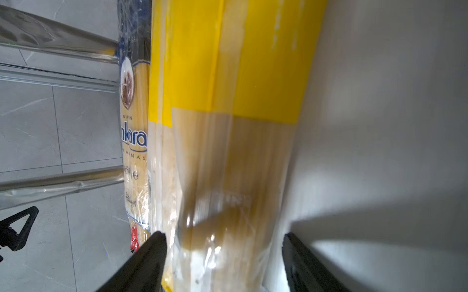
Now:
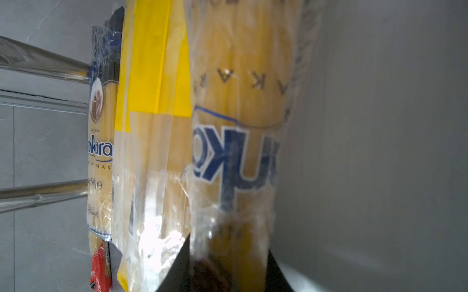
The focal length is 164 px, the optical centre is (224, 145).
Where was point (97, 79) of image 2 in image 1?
[126, 58]
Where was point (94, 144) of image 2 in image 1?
[128, 132]
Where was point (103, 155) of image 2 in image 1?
[137, 145]
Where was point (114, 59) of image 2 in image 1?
[144, 33]
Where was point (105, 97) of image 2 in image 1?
[136, 80]
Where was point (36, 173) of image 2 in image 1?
[77, 149]
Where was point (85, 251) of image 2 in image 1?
[122, 218]
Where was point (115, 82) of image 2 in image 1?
[146, 62]
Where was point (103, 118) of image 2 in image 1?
[135, 104]
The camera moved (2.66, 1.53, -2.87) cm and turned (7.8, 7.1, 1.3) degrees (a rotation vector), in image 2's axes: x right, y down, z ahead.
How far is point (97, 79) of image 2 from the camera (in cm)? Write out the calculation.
Match in image 1: (126, 58)
Lens distortion: small, but non-square pixels can throw off triangulation
Depth ≈ 21.0 cm
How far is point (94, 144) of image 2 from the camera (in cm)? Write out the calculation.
Match in image 1: (128, 132)
Lens distortion: small
Without the rotation = (128, 132) rotated by (-7.8, -7.1, -1.3) degrees = (98, 157)
Disparity in y = 157 - 144 = 13 px
Pixels from centre = 157 - 145 = 12 px
Depth = (focal length * move down - pixels from centre * move ahead) / disparity = (164 * 1.53 - 12 * (-2.87)) / 13 = (250.92 - (-34.44)) / 13 = 285.36 / 13 = 22.0 cm
